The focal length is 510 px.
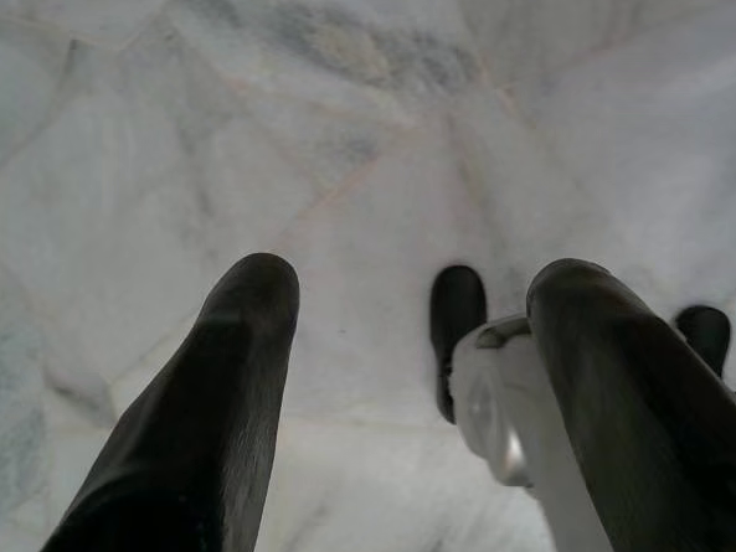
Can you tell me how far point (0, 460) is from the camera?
71.3cm

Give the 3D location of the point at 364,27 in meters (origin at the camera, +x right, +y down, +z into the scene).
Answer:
(-0.005, -0.313, 0.622)

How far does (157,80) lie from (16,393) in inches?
18.61

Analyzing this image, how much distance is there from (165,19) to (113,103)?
129 millimetres

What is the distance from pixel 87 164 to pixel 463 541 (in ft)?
2.309

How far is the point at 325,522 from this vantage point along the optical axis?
667 millimetres

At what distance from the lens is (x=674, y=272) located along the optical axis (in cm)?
61.5

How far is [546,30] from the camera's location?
23.81 inches

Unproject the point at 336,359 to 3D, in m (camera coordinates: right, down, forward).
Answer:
(-0.041, 0.107, 0.651)

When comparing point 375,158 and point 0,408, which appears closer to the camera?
point 375,158

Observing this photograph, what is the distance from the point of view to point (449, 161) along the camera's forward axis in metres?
0.623

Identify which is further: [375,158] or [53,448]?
[53,448]

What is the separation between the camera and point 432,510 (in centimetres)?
65.4

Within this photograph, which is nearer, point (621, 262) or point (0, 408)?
point (621, 262)

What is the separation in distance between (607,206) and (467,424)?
41.7 centimetres

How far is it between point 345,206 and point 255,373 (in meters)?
0.578

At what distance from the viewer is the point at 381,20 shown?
2.033 ft

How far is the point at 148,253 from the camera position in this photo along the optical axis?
0.671 m

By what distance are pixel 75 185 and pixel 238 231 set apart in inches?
9.21

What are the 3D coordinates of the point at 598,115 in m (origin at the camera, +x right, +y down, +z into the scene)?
(0.285, -0.198, 0.606)

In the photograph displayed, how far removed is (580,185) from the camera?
61.3cm
